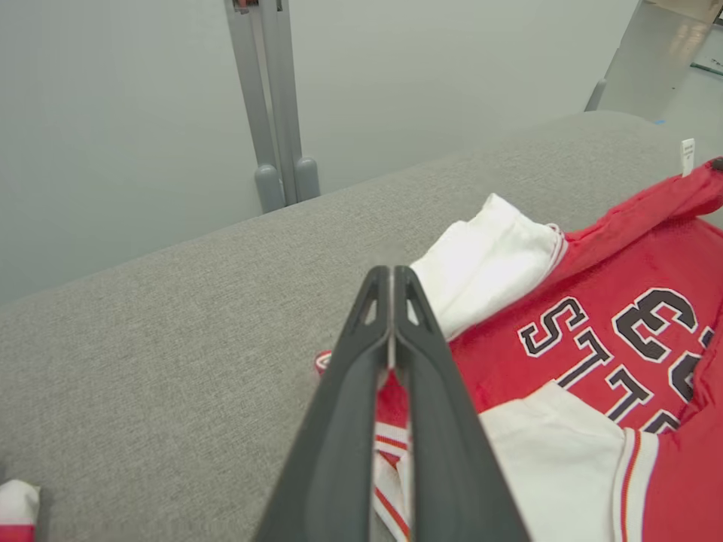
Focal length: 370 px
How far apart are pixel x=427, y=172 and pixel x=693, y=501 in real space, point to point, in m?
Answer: 0.363m.
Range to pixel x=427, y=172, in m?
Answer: 0.434m.
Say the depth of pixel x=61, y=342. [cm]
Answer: 26.1cm.
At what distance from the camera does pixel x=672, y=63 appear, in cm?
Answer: 197.3cm.
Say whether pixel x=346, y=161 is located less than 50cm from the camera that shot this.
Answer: No.
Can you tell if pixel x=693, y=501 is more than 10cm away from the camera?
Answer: Yes.
